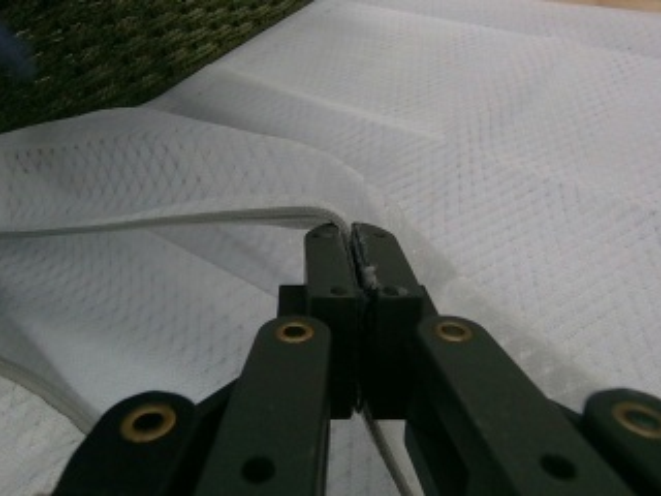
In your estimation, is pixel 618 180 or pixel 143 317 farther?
pixel 618 180

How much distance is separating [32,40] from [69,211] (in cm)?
9.7

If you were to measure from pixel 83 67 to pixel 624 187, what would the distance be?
28.2 centimetres

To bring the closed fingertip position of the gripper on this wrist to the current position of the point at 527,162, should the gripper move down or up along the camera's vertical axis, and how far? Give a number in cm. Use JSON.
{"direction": "up", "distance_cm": 4.7}

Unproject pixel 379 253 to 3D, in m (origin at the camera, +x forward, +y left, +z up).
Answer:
(0.096, -0.010, -0.001)

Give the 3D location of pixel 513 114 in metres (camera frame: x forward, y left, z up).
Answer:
(0.243, -0.098, 0.072)

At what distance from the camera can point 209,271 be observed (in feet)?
0.603

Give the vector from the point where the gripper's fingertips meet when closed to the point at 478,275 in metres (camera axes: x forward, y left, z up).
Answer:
(0.060, -0.050, -0.004)

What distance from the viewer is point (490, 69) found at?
278 millimetres

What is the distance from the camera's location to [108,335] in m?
0.167

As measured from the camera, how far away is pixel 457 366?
64mm

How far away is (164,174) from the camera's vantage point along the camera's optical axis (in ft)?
0.582

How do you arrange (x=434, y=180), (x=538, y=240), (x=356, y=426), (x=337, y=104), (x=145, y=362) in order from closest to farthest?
(x=356, y=426) → (x=145, y=362) → (x=538, y=240) → (x=434, y=180) → (x=337, y=104)

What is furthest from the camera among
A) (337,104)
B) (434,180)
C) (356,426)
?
(337,104)

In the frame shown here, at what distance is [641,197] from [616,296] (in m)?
0.059

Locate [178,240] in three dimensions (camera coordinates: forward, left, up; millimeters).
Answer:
(197, 67, 3)

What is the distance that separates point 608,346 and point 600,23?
0.861 feet

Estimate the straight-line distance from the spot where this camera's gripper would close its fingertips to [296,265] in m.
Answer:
0.072

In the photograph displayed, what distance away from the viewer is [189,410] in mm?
59

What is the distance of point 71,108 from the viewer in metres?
0.250

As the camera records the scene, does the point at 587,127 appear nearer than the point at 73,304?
No

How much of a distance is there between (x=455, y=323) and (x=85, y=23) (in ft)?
0.862

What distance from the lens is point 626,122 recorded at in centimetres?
23.1

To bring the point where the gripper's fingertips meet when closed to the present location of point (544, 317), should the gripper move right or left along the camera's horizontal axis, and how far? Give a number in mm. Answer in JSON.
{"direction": "right", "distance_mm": 68}

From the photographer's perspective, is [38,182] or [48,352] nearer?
[48,352]

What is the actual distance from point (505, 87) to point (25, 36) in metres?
0.258

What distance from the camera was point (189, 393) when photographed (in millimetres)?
143
